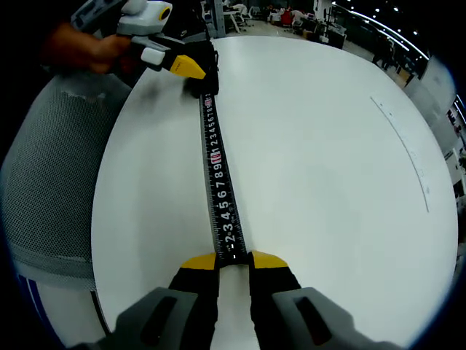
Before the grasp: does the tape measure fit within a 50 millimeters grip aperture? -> Yes.
